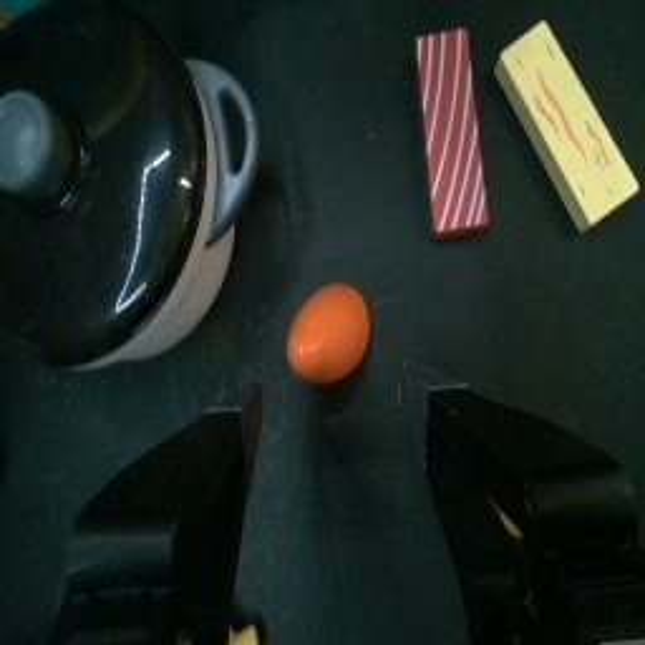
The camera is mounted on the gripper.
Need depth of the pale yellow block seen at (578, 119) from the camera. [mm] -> 184
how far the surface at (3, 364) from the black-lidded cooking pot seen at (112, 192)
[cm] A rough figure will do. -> 14
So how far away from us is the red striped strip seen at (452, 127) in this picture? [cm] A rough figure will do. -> 19
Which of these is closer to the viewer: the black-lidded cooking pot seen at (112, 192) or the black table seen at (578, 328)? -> black-lidded cooking pot
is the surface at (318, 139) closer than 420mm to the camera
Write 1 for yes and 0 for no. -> 1
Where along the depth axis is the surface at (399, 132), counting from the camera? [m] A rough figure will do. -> 0.20
